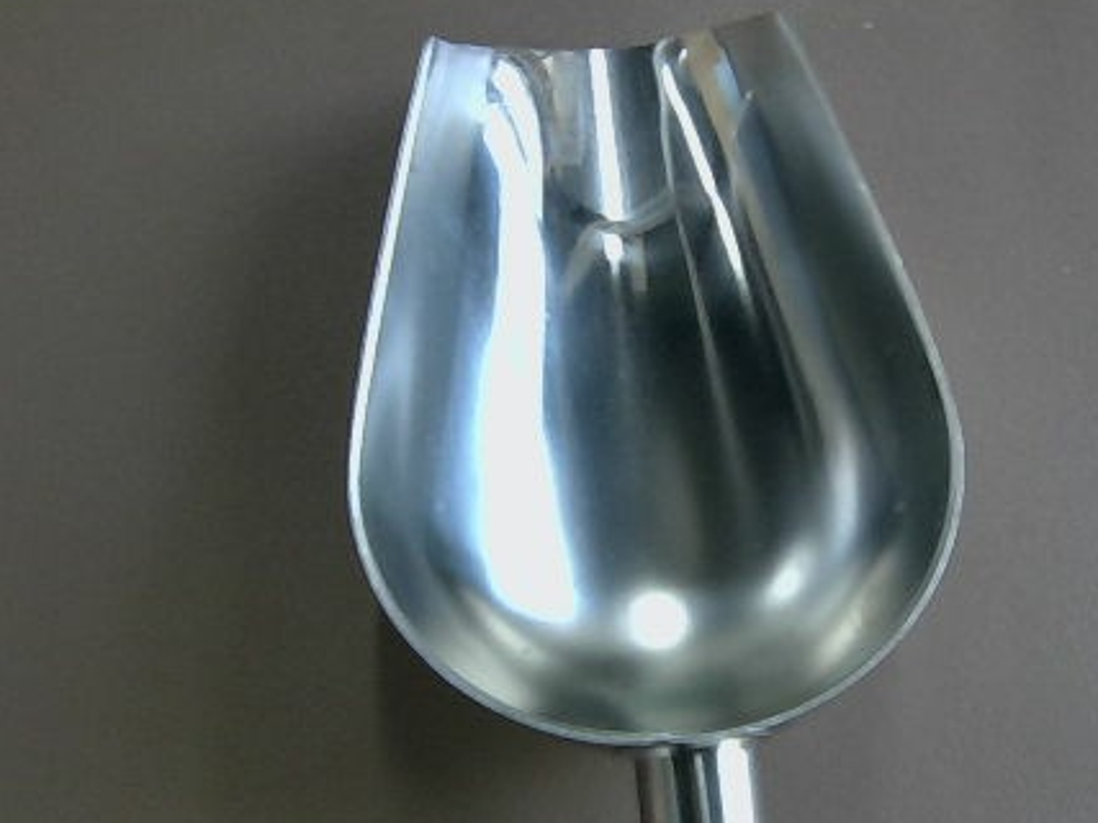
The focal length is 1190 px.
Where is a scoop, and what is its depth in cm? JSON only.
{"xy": [654, 461], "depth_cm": 20.7}
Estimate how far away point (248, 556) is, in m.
0.224
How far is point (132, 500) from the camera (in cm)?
22.5
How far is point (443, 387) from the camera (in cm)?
20.2
